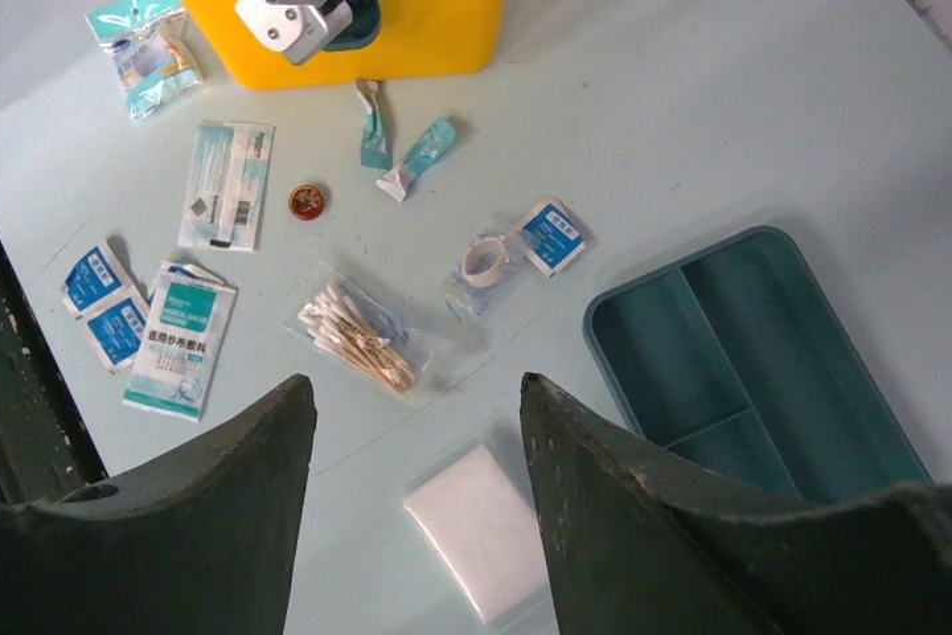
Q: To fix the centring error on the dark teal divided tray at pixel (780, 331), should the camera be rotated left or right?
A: Right
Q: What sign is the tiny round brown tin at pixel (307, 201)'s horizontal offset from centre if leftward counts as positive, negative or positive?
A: Positive
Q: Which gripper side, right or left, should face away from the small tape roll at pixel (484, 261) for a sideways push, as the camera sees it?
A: Left
